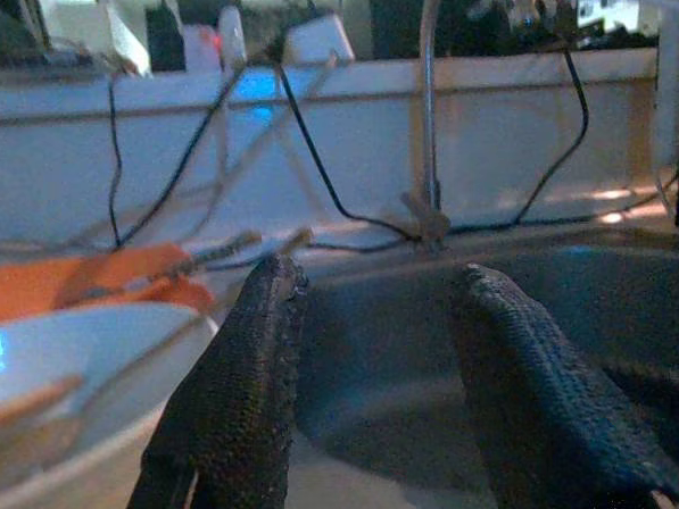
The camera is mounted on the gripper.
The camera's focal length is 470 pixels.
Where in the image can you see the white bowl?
(38, 368)
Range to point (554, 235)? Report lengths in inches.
approx. 23.7 inches
